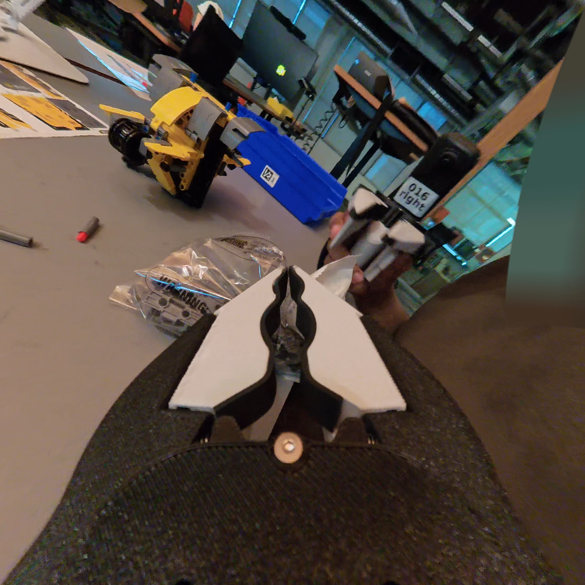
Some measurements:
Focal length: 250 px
Where along the depth axis is the spot at pixel 216,307, counting from the camera? Answer in a sentence.
=> The distance from the camera to the spot at pixel 216,307 is 157 millimetres.
Range to the spot at pixel 138,110? Answer in a sentence.
=> From where the picture was taken, the spot at pixel 138,110 is about 447 millimetres away.
Estimate depth: the spot at pixel 150,142. Answer in a sentence.
=> Judging by eye, the spot at pixel 150,142 is 222 millimetres from the camera.
